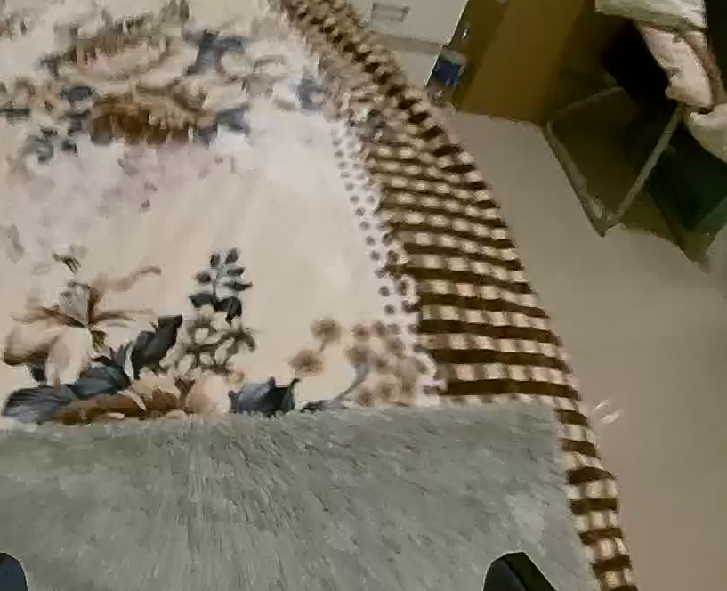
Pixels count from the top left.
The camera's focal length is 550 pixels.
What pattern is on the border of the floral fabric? It has a brown and cream checked pattern.
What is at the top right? A metal-framed chair with fabric on it
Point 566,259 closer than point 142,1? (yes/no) no
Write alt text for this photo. A floral blanket with a checked border is spread out beside a pale floor, with a fluffy gray covering in front.
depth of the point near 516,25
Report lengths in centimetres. about 140.2 cm
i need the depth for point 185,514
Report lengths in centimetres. about 27.7 cm
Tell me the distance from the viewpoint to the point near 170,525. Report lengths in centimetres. about 27.0 cm
